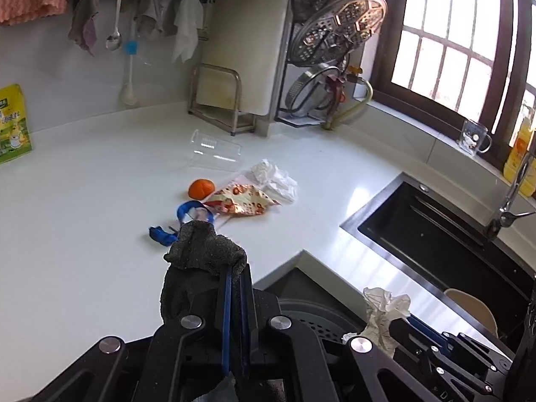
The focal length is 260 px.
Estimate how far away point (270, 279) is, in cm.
32.3
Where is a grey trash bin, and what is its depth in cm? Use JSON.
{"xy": [319, 318], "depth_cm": 35.2}
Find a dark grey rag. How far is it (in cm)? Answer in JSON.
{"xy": [205, 261], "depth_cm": 12.7}
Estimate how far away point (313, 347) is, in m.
0.067
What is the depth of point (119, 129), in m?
0.626
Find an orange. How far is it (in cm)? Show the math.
Location: (201, 188)
Opposite edges: (189, 197), (211, 180)
Span in pixels = √((211 − 189)² + (197 − 180)²) = 28 px
Real span ≈ 4.4 cm
Distance from the camera = focal length × real span / span in pixels = 260 × 4.4 / 28 = 40.9 cm
